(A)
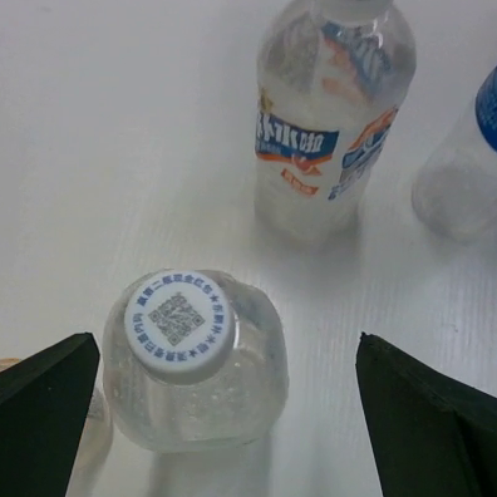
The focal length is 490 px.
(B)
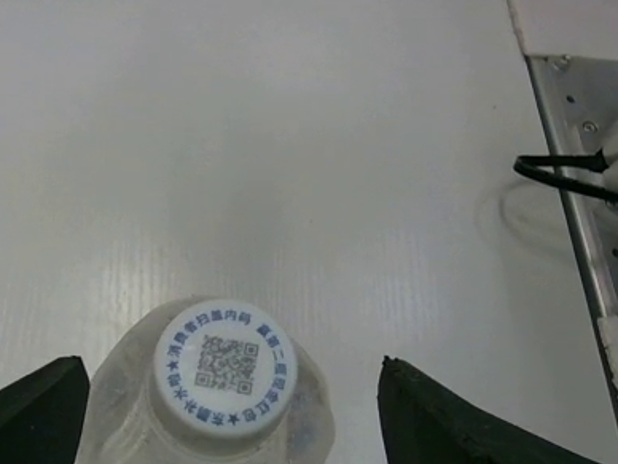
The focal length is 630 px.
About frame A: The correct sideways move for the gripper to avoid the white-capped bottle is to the left.
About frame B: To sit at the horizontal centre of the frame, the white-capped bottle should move right.
